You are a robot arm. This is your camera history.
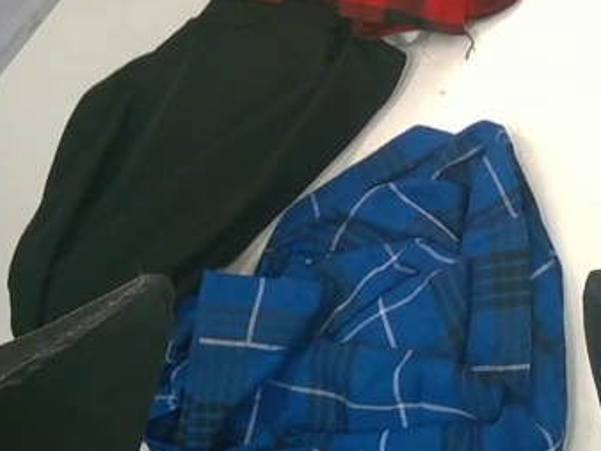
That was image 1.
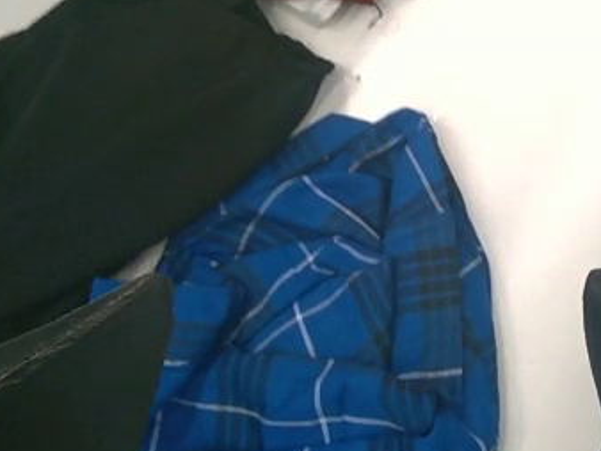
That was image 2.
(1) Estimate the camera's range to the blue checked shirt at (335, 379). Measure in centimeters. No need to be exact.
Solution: 44 centimeters
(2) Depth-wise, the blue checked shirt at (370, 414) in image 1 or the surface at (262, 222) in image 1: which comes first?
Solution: the blue checked shirt at (370, 414) in image 1
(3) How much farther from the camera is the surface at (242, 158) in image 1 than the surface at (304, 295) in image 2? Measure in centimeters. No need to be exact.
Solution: 7 centimeters
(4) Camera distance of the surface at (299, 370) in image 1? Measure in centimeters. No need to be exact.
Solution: 52 centimeters
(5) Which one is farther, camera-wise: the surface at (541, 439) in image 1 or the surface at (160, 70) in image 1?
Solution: the surface at (160, 70) in image 1
